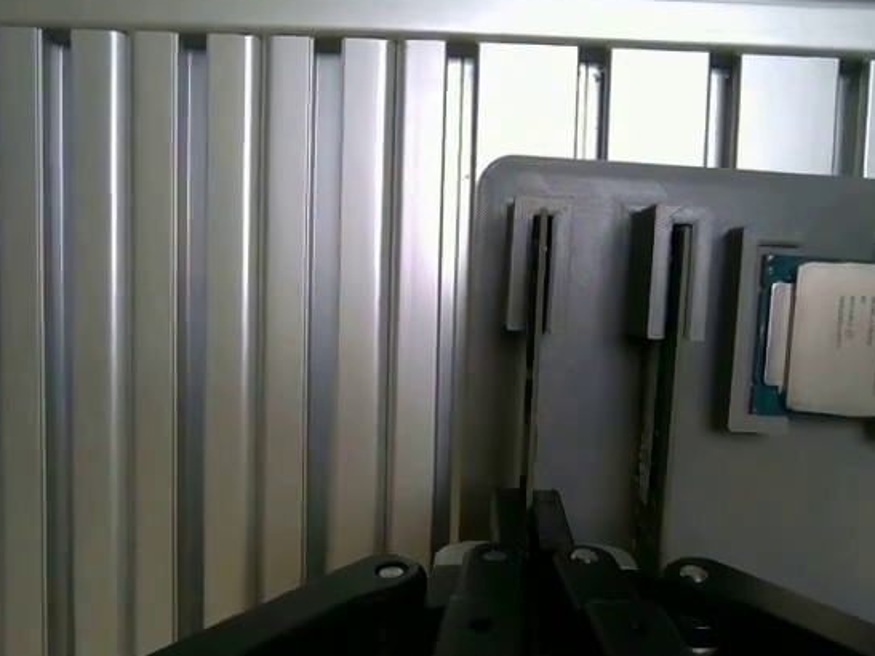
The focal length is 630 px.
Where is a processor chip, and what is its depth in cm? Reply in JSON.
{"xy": [851, 338], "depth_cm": 17.2}
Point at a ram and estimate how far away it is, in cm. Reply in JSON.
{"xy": [531, 386], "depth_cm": 17.5}
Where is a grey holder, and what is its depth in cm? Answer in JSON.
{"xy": [595, 466], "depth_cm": 18.7}
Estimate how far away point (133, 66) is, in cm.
18.7
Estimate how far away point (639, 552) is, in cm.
18.4
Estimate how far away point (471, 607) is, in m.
0.09
